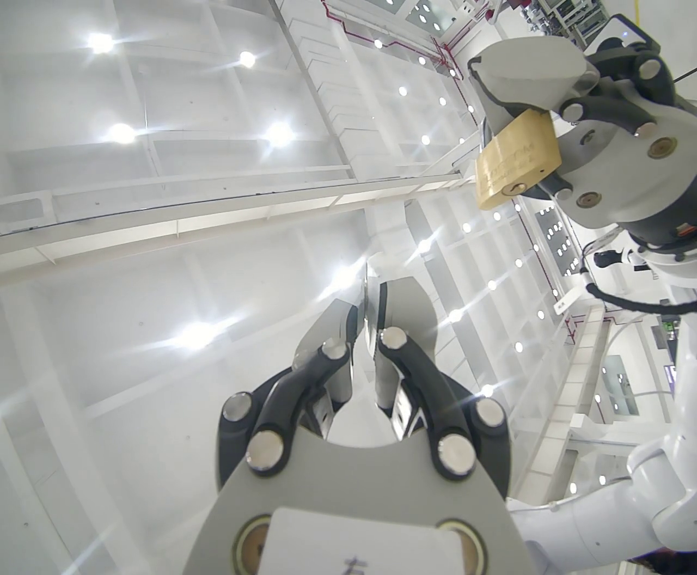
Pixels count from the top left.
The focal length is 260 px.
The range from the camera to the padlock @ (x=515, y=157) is 124 mm.
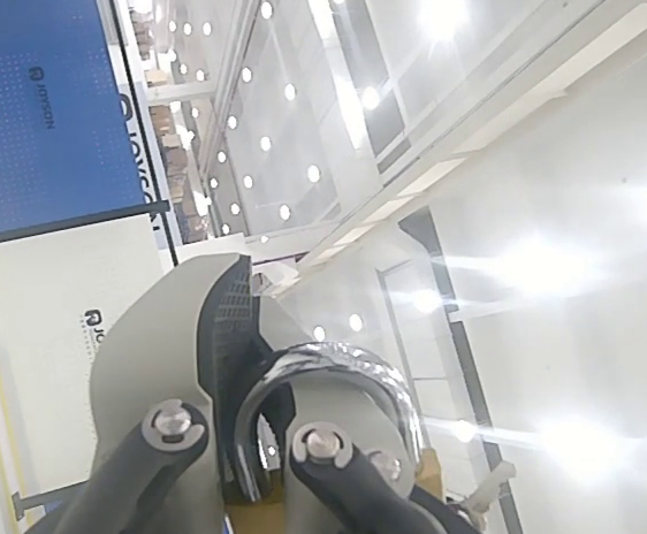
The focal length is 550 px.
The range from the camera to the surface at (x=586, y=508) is 5652 mm.
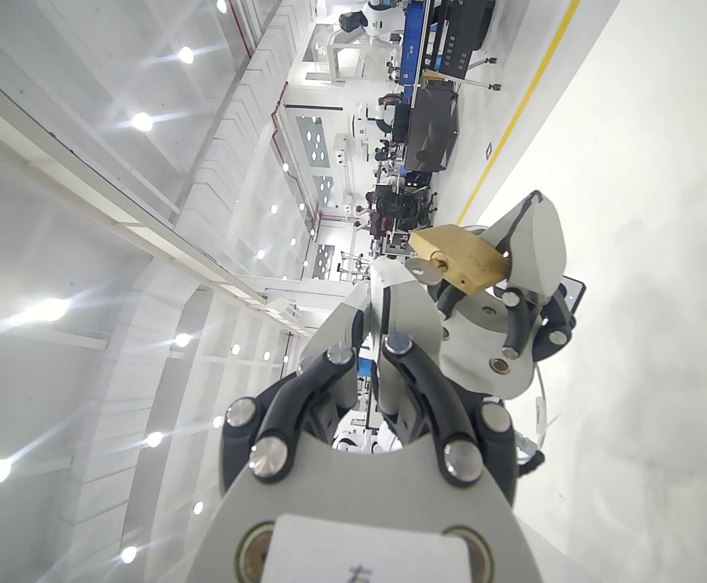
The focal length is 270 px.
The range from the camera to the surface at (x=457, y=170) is 3457 mm.
